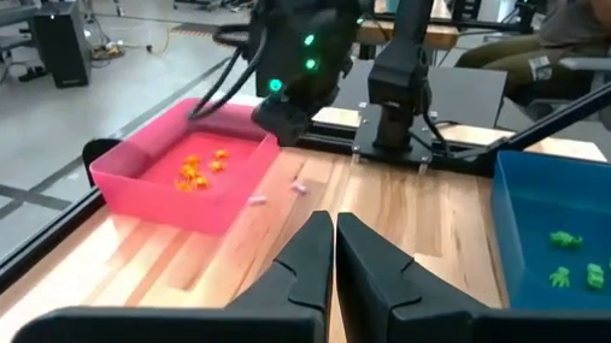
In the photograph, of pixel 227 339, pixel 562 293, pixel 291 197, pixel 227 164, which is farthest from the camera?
pixel 227 164

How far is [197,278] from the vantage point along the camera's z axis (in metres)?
0.42

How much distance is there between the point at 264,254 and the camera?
458 mm

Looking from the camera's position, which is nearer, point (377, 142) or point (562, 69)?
point (377, 142)

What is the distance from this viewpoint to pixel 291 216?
0.52m

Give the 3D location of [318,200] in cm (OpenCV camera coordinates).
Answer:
(1.8, 4.0, 55.1)

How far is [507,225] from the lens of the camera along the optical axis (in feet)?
1.44

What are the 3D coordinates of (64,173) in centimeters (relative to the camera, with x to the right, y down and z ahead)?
(-130.2, 1.3, 208.0)

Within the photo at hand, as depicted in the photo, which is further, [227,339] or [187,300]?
[187,300]

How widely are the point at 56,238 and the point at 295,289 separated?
49.5 centimetres

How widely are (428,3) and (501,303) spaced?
0.40 metres

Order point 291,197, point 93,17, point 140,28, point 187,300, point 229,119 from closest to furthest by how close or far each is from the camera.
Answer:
point 187,300 < point 291,197 < point 229,119 < point 93,17 < point 140,28

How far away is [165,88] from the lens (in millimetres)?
3146

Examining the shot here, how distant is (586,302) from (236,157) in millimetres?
485

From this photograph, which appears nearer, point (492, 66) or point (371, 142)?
point (371, 142)

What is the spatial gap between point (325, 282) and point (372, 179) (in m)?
0.54

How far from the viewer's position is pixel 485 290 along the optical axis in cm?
42.4

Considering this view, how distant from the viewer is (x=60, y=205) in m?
1.85

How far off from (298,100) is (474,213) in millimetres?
294

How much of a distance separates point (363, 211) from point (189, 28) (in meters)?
4.71

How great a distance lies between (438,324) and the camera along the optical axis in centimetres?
4.6

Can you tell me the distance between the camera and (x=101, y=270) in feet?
1.40

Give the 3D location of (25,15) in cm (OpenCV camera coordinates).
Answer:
(-217.6, -121.9, 296.0)
